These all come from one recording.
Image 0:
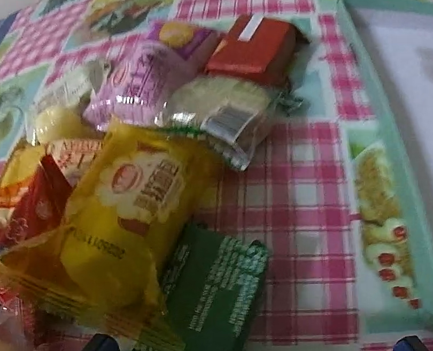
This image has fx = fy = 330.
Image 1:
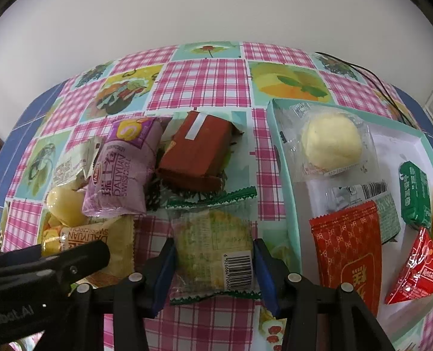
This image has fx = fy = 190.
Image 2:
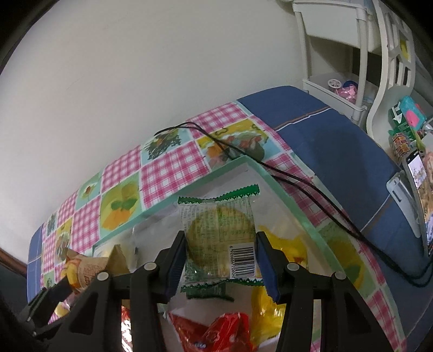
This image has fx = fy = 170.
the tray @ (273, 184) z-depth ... 19.2 centimetres
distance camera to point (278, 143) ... 25.5 centimetres
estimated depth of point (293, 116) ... 29.1 centimetres
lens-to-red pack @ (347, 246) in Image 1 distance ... 8.5 centimetres
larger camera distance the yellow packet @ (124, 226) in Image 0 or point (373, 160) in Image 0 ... point (373, 160) in Image 0
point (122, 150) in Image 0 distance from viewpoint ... 13.6 centimetres
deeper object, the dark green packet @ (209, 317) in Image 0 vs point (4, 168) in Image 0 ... point (4, 168) in Image 0
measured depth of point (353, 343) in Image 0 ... 12.0 centimetres
